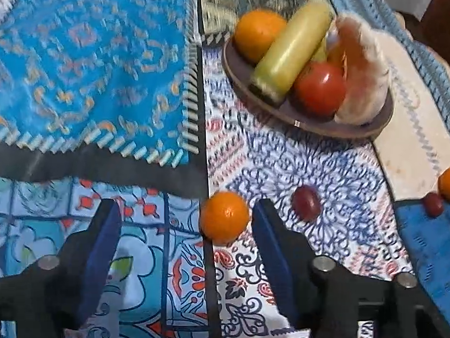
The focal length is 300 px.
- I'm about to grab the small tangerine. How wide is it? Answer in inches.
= 1.4
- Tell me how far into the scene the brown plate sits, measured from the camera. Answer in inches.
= 9.5
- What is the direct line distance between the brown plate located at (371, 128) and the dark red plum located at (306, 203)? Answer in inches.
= 4.3
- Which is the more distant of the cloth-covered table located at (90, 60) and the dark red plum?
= cloth-covered table
